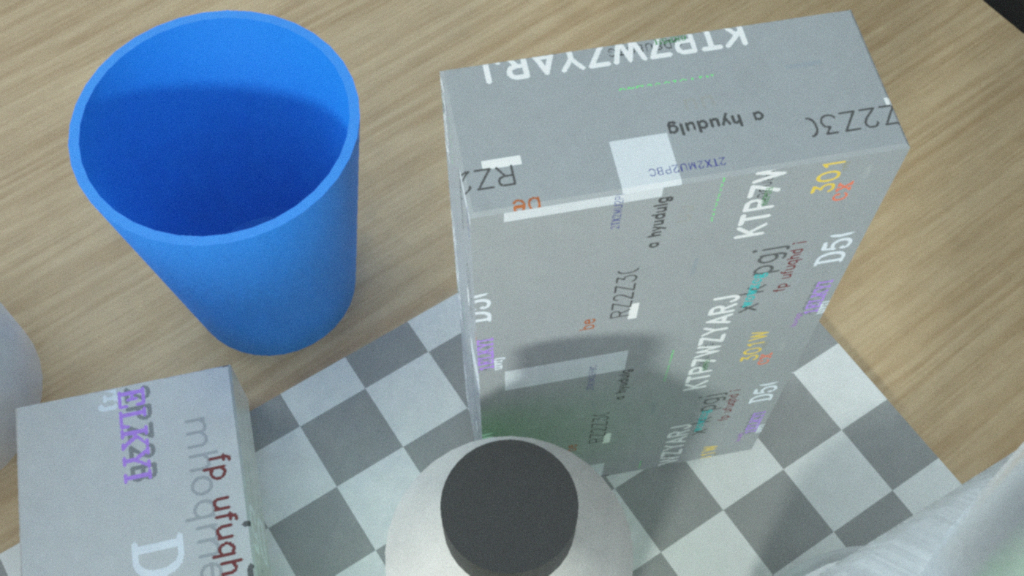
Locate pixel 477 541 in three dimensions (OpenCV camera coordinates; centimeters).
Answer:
(-0.7, 5.4, 24.7)

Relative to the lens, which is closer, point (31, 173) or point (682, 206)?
point (682, 206)

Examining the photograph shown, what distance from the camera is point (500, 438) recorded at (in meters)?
0.298

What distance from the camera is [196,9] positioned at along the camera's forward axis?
48.4 centimetres

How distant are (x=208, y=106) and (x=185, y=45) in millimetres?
27

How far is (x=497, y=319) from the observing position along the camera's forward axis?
268 mm

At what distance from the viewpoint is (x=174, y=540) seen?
0.345 meters

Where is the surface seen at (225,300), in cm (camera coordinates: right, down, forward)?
(-8.8, 0.4, 35.7)

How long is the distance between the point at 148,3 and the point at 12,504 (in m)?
0.217

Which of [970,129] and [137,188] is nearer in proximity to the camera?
[137,188]

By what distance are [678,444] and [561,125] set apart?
0.534ft

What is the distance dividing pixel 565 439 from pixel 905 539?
0.410ft

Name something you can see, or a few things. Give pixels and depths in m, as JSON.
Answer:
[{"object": "box", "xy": [658, 230], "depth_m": 0.246}]

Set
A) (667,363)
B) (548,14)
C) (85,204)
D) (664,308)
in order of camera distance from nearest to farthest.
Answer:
(664,308)
(667,363)
(85,204)
(548,14)

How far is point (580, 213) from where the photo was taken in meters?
0.233

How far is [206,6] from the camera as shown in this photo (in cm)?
48.5

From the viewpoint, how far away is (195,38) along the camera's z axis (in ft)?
1.177

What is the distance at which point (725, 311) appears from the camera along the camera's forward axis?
0.946 ft
